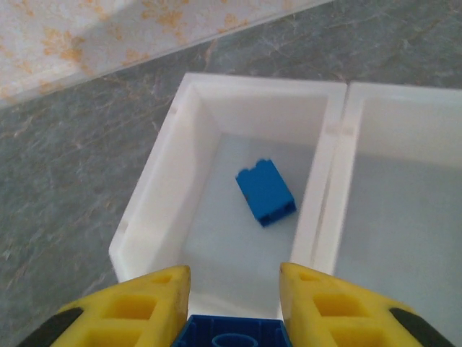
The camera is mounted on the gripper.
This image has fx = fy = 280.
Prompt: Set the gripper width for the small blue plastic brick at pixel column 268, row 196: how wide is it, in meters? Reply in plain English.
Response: The small blue plastic brick at pixel column 268, row 196 measures 0.031 m across.

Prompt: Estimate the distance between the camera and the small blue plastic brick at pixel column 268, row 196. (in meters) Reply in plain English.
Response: Along the camera's viewing axis, the small blue plastic brick at pixel column 268, row 196 is 0.208 m out.

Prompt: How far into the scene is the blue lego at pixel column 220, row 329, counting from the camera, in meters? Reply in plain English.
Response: The distance from the camera to the blue lego at pixel column 220, row 329 comes out to 0.077 m.

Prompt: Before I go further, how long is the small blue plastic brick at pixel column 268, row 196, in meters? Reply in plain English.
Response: The maximum extent of the small blue plastic brick at pixel column 268, row 196 is roughly 0.045 m.

